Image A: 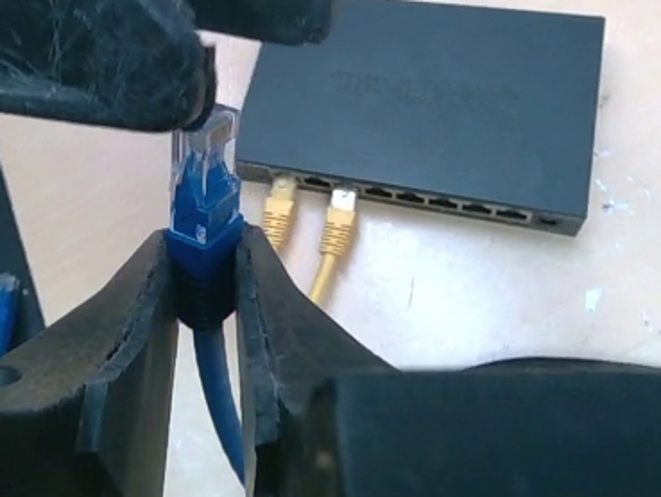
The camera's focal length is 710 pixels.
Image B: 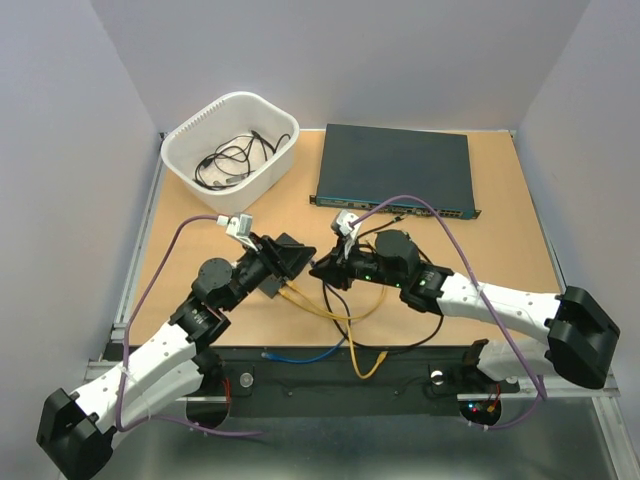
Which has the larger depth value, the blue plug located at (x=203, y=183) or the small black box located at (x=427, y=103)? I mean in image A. small black box
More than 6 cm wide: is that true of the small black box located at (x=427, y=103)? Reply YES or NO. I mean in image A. YES.
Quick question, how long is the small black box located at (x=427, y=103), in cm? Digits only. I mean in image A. 15.5
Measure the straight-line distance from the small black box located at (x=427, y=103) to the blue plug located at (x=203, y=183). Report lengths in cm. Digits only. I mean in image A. 22.3
